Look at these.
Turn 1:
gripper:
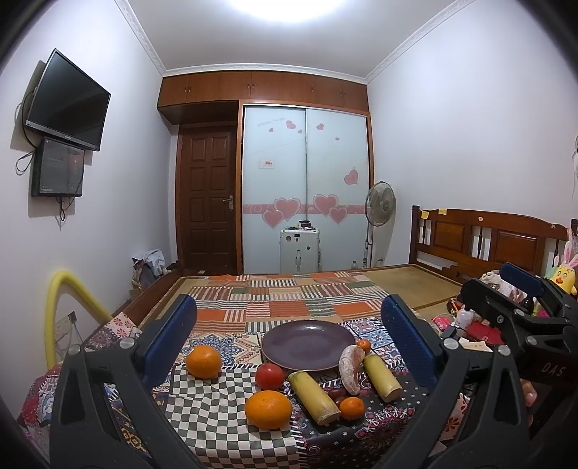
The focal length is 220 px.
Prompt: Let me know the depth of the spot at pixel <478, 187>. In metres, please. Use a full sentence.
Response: The estimated depth of the spot at pixel <478, 187> from the camera is 1.029 meters.

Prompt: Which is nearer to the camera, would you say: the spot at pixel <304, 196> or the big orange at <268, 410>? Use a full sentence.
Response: Weighing the spot at pixel <304, 196> against the big orange at <268, 410> for camera distance, the nearer is the big orange at <268, 410>.

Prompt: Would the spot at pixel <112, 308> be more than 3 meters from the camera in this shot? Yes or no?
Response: No.

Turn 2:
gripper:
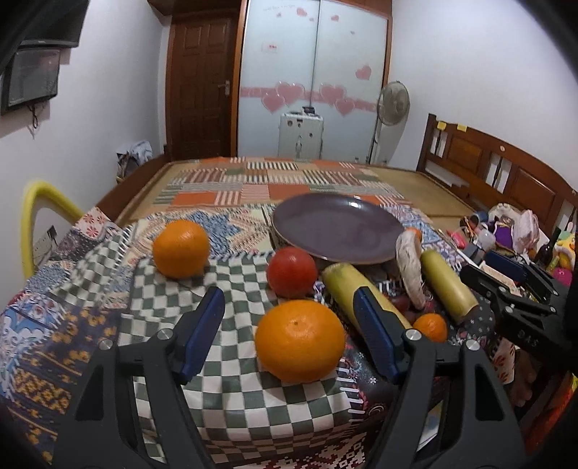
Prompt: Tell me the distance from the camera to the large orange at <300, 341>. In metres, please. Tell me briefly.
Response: The large orange at <300, 341> sits 0.123 meters from the camera.

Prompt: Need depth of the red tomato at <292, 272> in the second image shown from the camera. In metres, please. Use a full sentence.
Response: The red tomato at <292, 272> in the second image shown lies at roughly 0.194 meters from the camera.

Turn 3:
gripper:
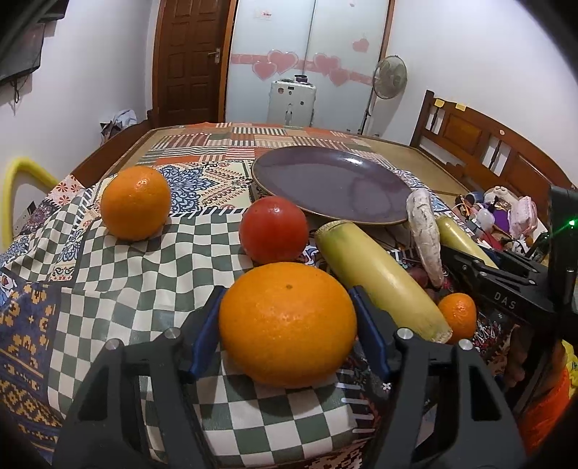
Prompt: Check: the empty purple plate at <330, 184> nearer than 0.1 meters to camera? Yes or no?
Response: No.

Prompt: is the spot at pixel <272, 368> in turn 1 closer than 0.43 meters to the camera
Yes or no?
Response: Yes.

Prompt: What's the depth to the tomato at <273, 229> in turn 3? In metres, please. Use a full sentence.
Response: From where the picture was taken, the tomato at <273, 229> in turn 3 is about 0.137 meters away.

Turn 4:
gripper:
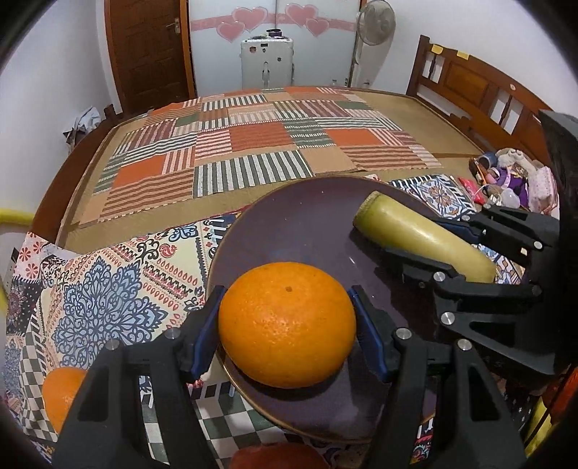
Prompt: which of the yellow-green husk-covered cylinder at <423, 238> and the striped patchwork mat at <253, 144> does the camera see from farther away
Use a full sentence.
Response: Comparing the striped patchwork mat at <253, 144> and the yellow-green husk-covered cylinder at <423, 238>, the more distant object is the striped patchwork mat.

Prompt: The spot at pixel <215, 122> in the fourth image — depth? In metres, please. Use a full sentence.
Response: Seen from the camera, the spot at pixel <215, 122> in the fourth image lies at a depth of 0.701 meters.

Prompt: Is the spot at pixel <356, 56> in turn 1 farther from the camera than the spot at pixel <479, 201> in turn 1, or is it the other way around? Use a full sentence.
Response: Comparing the spot at pixel <356, 56> in turn 1 with the spot at pixel <479, 201> in turn 1, the object at greater depth is the spot at pixel <356, 56> in turn 1.

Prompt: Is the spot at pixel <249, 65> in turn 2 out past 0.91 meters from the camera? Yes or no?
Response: Yes.

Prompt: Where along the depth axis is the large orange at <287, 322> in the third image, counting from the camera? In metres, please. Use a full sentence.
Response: The estimated depth of the large orange at <287, 322> in the third image from the camera is 0.075 meters.

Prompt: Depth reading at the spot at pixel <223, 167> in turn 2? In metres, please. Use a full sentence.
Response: The camera's distance to the spot at pixel <223, 167> in turn 2 comes out to 1.137 meters.

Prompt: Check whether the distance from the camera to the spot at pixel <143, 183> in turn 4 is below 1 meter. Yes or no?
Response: Yes.

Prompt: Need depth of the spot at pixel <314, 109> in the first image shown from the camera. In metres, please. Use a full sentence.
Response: The spot at pixel <314, 109> in the first image shown sits 2.262 meters from the camera.

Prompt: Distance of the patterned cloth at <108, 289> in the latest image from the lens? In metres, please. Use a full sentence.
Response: The distance from the camera to the patterned cloth at <108, 289> in the latest image is 0.138 meters.

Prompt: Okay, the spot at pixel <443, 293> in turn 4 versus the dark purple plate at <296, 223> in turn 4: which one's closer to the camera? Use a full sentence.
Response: Of the spot at pixel <443, 293> in turn 4 and the dark purple plate at <296, 223> in turn 4, the shallower in depth is the spot at pixel <443, 293> in turn 4.

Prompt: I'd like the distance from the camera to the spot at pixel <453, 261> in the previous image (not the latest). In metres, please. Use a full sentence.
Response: From where the picture was taken, the spot at pixel <453, 261> in the previous image (not the latest) is about 0.163 meters away.

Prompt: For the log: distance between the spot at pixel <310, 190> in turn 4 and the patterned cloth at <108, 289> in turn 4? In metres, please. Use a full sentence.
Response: The distance from the spot at pixel <310, 190> in turn 4 to the patterned cloth at <108, 289> in turn 4 is 0.193 meters.

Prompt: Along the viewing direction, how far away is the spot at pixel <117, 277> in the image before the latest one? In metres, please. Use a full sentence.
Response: The distance between the lens and the spot at pixel <117, 277> in the image before the latest one is 0.126 meters.

